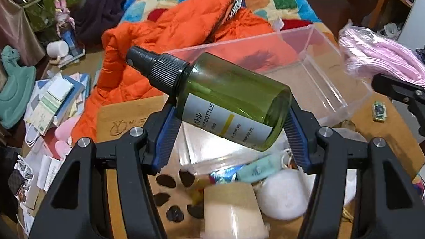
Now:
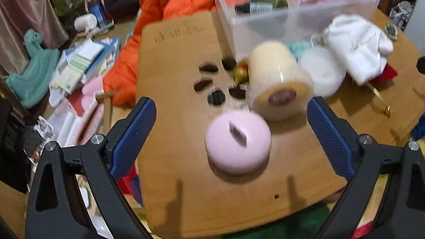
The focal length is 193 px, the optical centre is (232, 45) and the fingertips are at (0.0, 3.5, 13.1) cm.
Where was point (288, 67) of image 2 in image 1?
[242, 227]
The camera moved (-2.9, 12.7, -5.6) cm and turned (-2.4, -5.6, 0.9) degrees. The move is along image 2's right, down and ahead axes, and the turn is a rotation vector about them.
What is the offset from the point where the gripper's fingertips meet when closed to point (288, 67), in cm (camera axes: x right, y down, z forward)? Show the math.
In image 1: (242, 227)
Lens distortion: too large to triangulate
Depth: about 16.6 cm
Right of the camera: about 5.0 cm
Down from the camera: about 2.0 cm
Offset = (right, down, depth) - fingertips = (5.0, 2.0, 16.6) - (0.0, 3.5, 13.1) = (5.0, -1.5, 3.5) cm
Between the fingers? no
